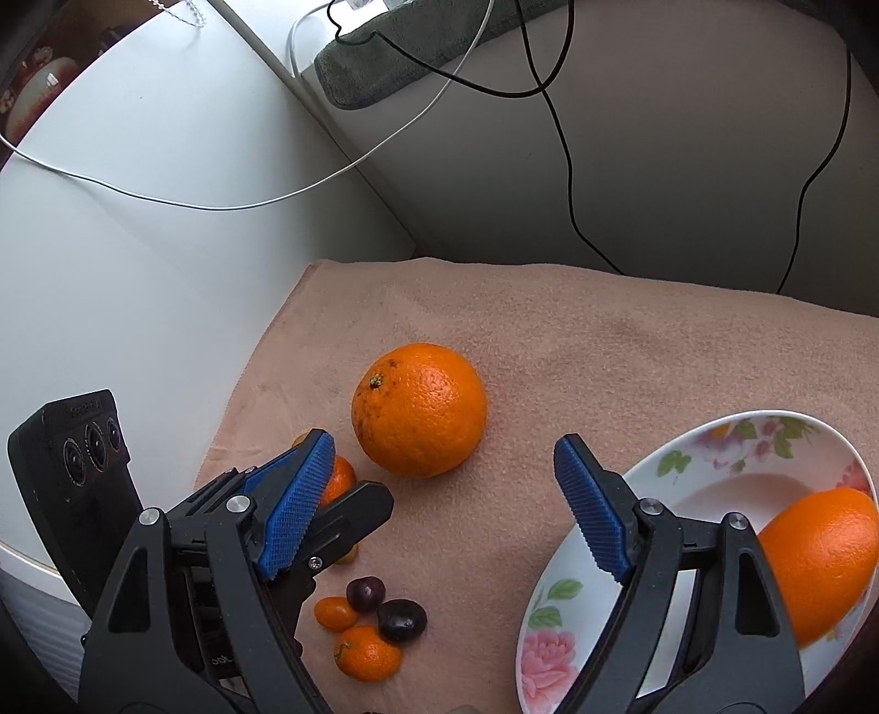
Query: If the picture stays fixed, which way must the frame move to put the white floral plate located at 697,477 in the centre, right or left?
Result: Right.
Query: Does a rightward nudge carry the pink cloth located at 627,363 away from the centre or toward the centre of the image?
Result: Away from the centre.
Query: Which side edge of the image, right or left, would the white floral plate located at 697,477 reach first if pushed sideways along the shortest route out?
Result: Right.
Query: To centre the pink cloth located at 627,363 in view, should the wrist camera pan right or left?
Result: Right.
